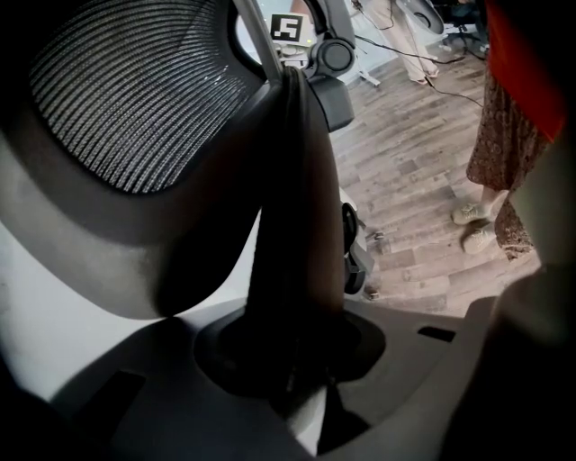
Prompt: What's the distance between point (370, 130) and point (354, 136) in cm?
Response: 17.1 cm.

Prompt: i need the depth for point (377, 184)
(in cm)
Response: 88.6 cm.

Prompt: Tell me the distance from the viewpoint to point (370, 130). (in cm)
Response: 99.0 cm.

